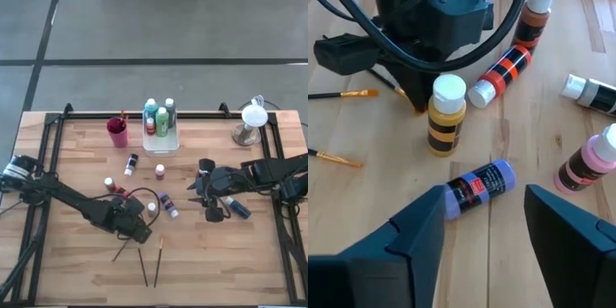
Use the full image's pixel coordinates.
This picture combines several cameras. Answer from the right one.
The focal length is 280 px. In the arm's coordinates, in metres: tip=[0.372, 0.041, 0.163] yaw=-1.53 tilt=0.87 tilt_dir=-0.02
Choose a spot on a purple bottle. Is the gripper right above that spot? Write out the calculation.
Purple bottle: pixel (479, 186)
Spot straight below the gripper: (462, 261)
Offset right in the picture ≈ 0.014 m
Offset up in the picture ≈ 0.062 m
Picture right, in the arm's axes = (cos(yaw), sin(yaw)) = (cos(-1.53), sin(-1.53)) = (0.041, -0.999)
Picture up, in the arm's axes = (-sin(yaw), cos(yaw)) = (0.999, 0.041)
Move = offset right × picture right + offset up × picture up = 0.014 × (0.041, -0.999) + 0.062 × (0.999, 0.041) = (0.063, -0.011) m
New position = tip + move = (0.372, 0.041) + (0.063, -0.011) = (0.435, 0.030) m
Length of the move = √(0.063² + (-0.011)²) = 0.064 m
Lined up (within 0.02 m)? 0.064 ≥ 0.02, so no
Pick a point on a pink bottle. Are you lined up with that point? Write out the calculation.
Pink bottle: pixel (590, 158)
Spot straight below the gripper: (462, 261)
Offset right in the picture ≈ 0.109 m
Offset up in the picture ≈ 0.077 m
Picture right, in the arm's axes = (cos(yaw), sin(yaw)) = (cos(-1.53), sin(-1.53)) = (0.041, -0.999)
Picture up, in the arm's axes = (-sin(yaw), cos(yaw)) = (0.999, 0.041)
Move = offset right × picture right + offset up × picture up = 0.109 × (0.041, -0.999) + 0.077 × (0.999, 0.041) = (0.081, -0.106) m
New position = tip + move = (0.372, 0.041) + (0.081, -0.106) = (0.453, -0.065) m
Length of the move = √(0.081² + (-0.106)²) = 0.133 m
Lined up (within 0.02 m)? 0.133 ≥ 0.02, so no
